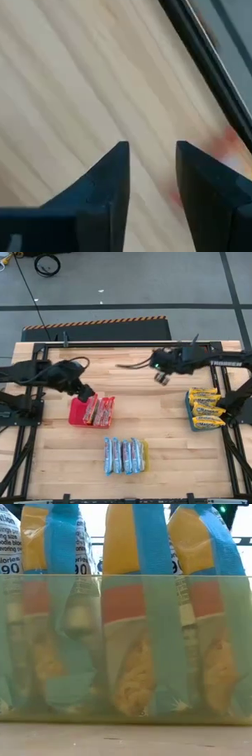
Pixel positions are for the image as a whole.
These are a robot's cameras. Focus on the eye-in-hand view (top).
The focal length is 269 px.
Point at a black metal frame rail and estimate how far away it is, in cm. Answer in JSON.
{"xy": [198, 62], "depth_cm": 34.6}
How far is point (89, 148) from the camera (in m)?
0.275
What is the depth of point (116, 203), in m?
0.066
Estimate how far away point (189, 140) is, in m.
0.328
